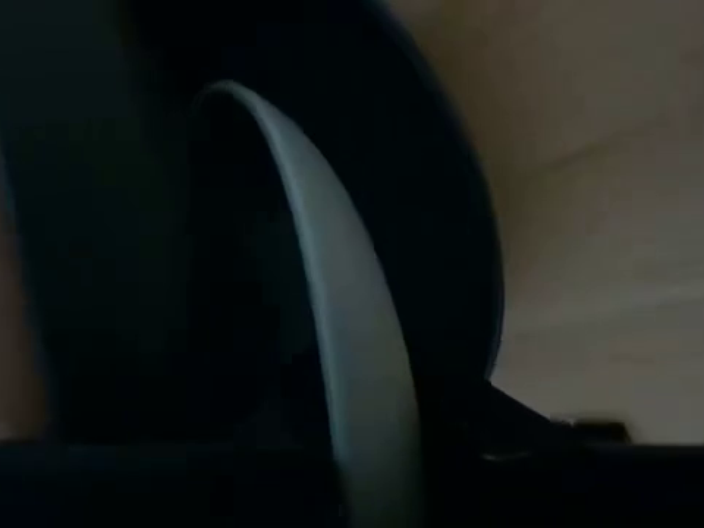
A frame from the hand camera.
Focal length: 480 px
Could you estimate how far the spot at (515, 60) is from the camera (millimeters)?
107

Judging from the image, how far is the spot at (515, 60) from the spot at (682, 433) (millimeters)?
114

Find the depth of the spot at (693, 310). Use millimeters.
120

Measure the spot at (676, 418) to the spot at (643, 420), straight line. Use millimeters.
8

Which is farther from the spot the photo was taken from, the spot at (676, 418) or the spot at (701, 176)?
spot at (676, 418)

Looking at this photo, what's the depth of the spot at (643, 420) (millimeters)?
142

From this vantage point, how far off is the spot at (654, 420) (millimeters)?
140

